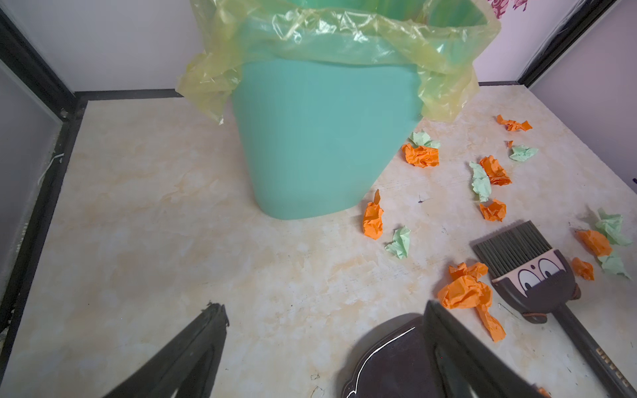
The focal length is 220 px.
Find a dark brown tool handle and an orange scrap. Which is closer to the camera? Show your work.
Dark brown tool handle: at (582, 343), depth ≈ 31.9 cm
Orange scrap: at (421, 156), depth ≈ 44.2 cm
Compare the depths: 31.9 < 44.2
Closer: dark brown tool handle
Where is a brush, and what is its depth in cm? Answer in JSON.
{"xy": [529, 268], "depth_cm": 35.6}
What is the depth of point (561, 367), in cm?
30.5
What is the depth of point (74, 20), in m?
0.33
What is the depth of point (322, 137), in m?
0.19
